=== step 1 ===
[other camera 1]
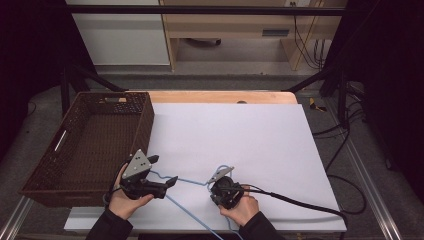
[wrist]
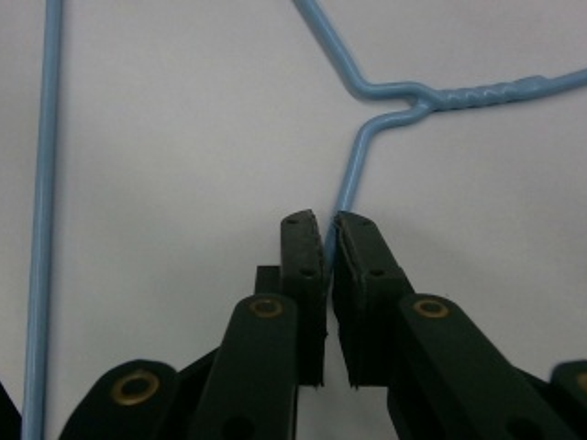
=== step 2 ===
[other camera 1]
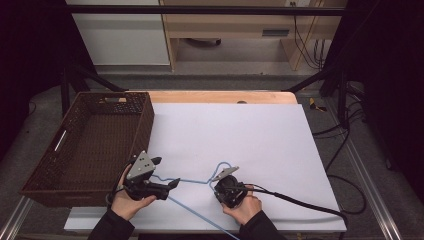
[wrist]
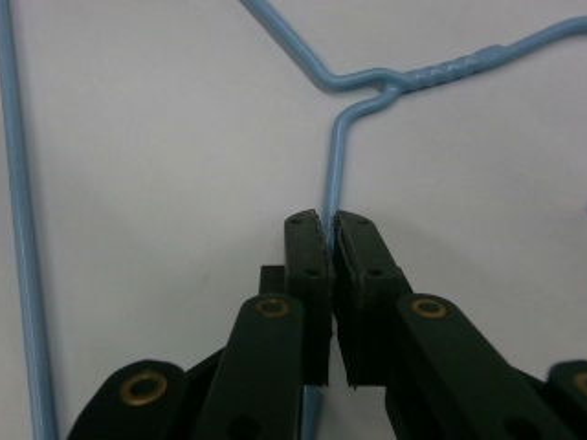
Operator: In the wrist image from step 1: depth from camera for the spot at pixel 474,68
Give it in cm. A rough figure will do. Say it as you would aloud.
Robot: twelve centimetres
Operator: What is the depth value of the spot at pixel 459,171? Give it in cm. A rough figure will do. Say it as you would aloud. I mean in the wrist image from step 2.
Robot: eleven centimetres
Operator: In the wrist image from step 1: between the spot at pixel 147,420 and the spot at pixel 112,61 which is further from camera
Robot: the spot at pixel 112,61
